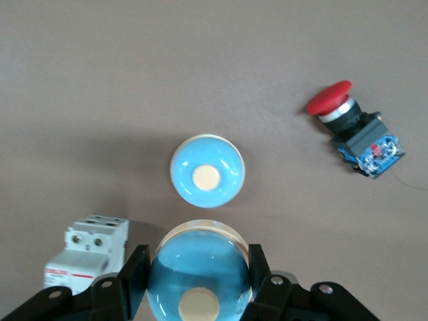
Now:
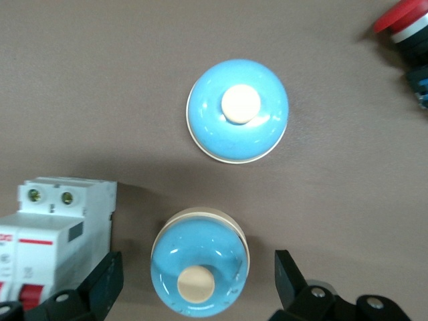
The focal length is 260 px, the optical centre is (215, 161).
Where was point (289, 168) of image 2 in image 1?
[248, 206]
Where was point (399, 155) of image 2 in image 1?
[328, 195]
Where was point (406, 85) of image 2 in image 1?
[333, 146]
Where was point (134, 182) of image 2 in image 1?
[138, 219]
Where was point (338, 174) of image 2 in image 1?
[283, 210]
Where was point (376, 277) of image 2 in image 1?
[311, 279]
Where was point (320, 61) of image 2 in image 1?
[270, 130]
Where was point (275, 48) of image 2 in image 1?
[237, 121]
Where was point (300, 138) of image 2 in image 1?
[256, 185]
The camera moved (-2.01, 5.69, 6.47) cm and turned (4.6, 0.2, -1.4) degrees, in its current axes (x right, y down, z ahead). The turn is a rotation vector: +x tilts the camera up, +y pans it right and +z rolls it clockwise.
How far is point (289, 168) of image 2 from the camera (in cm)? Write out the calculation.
Match in image 1: (248, 206)
Lens distortion: small
With the camera's turn undone = (248, 206) rotated by (-4.6, -0.2, 1.4) degrees = (246, 229)
Shift in y = 229 − 168 = 61 px
Pixels from centre = 229 − 161 = 68 px
Depth = (focal length × move down − pixels from centre × move ahead) ÷ shift = (260 × 5.69 − 68 × 6.47) ÷ 61 = (1479.4 − 439.96) ÷ 61 = 1039.44 ÷ 61 = 17.0 cm
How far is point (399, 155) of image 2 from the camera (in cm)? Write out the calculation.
Match in image 1: (328, 195)
Lens distortion: small
With the camera's turn undone = (328, 195) rotated by (-4.6, -0.2, 1.4) degrees = (327, 219)
Shift in x = 327 − 399 = -72 px
Pixels from centre = 327 − 215 = 112 px
Depth = (focal length × move right − pixels from centre × move ahead) ÷ shift = (260 × (-2.01) − 112 × 6.47) ÷ (-72) = (-522.6 − 724.64) ÷ (-72) = -1247.24 ÷ (-72) = 17.3 cm
